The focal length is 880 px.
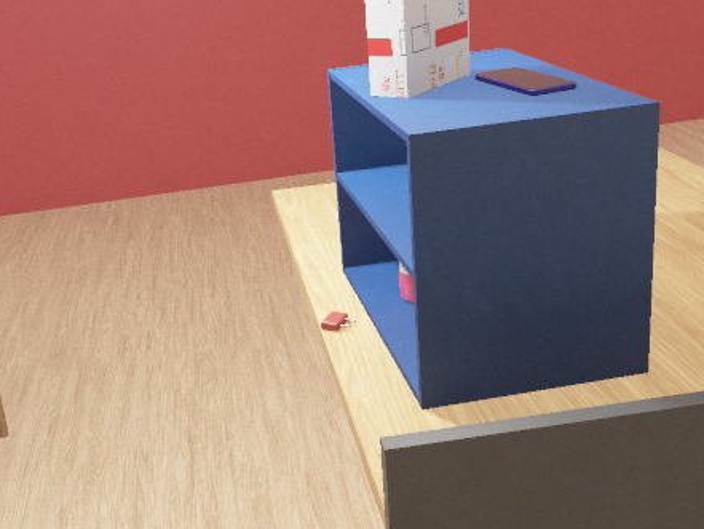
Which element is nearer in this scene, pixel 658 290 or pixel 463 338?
pixel 463 338

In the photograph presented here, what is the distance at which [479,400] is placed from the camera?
110.9 cm

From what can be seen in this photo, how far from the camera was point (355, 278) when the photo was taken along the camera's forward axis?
143.8cm

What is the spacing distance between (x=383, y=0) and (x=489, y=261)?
1.151ft

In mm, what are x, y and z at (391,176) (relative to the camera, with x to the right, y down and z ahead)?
(62, -138, 1378)

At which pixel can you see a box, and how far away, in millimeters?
(415,7), 1099 millimeters

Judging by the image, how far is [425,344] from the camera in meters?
1.063

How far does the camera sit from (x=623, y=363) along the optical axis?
3.728 ft

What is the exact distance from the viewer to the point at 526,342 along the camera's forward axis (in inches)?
43.04

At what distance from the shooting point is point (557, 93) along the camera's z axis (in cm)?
109.2

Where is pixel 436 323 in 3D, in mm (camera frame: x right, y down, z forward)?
(98, 68, 1056)

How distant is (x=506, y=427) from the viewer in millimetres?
837

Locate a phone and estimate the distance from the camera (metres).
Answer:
(526, 80), 1.135 metres

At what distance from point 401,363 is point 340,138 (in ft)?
1.319

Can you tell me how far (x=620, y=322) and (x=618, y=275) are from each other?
0.204 ft

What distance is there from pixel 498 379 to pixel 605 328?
0.473 ft

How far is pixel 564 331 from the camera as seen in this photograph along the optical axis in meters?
1.099

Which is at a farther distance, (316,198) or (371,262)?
(316,198)
